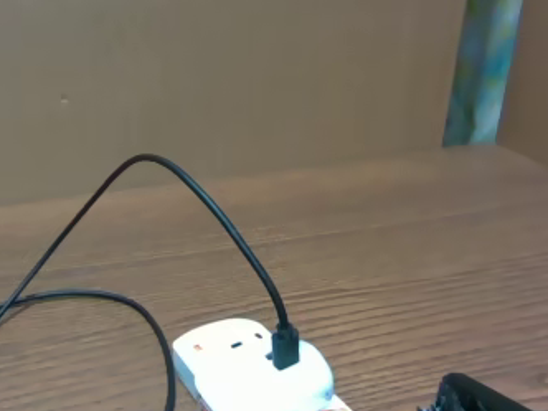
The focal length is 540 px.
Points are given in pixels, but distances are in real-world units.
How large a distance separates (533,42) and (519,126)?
0.341 ft

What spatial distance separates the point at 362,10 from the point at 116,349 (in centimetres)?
47.9

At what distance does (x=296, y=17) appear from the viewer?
0.62m

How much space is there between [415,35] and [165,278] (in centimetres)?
43.8

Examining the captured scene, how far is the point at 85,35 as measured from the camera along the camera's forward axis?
1.785 feet

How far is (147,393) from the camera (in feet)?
1.11

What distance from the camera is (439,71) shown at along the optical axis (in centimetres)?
72.0

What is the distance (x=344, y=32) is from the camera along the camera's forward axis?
0.65 m

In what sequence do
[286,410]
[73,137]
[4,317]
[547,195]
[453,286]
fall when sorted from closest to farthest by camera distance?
[286,410], [4,317], [453,286], [73,137], [547,195]

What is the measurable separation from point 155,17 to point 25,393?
40.5 cm

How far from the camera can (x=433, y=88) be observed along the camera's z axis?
727 mm

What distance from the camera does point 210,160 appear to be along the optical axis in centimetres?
65.3

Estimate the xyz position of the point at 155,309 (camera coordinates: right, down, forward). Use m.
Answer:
(-0.095, 0.083, 0.420)

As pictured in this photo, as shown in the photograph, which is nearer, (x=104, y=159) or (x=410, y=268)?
(x=410, y=268)

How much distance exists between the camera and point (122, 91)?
58.2 cm

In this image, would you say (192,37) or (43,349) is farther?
(192,37)

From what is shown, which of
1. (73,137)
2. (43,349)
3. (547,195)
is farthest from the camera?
(547,195)

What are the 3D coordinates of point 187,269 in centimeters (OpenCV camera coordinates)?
(-7.8, 5.7, 47.2)

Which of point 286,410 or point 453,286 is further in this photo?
point 453,286

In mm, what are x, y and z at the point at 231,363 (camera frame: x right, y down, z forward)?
(-23, 85, 287)

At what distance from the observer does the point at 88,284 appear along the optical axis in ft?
1.46

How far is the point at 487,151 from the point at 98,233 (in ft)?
1.70

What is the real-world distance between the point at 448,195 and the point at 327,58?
0.681 feet
